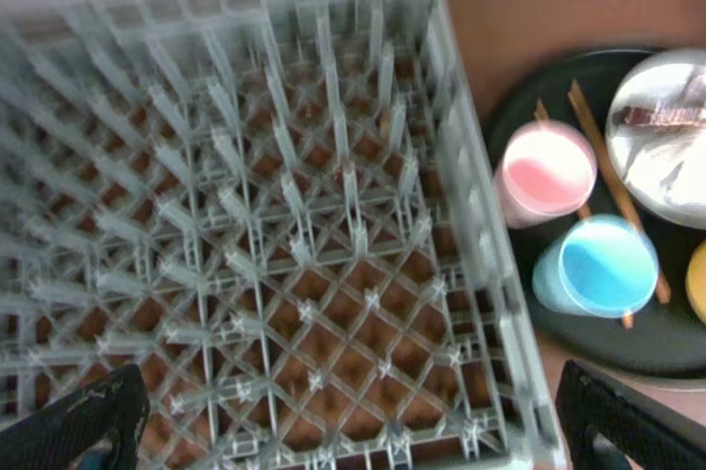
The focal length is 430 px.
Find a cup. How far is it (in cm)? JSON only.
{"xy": [596, 268], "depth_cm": 38.4}
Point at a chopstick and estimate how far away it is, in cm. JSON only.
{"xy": [613, 183], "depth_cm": 44.0}
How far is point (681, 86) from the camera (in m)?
0.462
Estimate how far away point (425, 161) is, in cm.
44.3
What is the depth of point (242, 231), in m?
0.428
